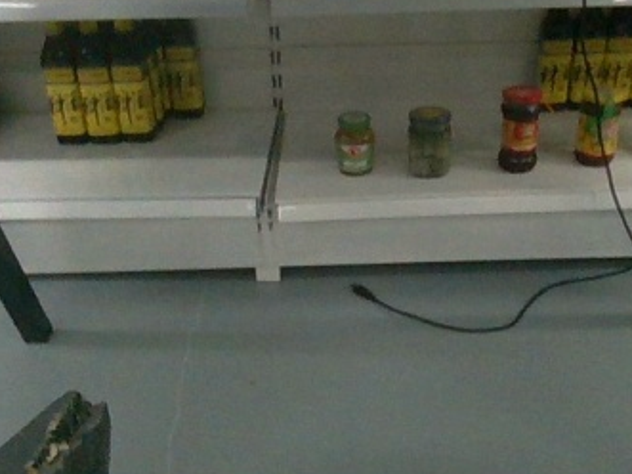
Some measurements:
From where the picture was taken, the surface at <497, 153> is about 4 feet away.
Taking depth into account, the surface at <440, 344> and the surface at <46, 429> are 4 feet apart.
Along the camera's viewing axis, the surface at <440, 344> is 4 feet out.
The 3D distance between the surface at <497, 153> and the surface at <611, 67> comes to 1 foot.
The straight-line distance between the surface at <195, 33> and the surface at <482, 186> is 2 feet.
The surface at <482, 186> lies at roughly 4 feet from the camera.
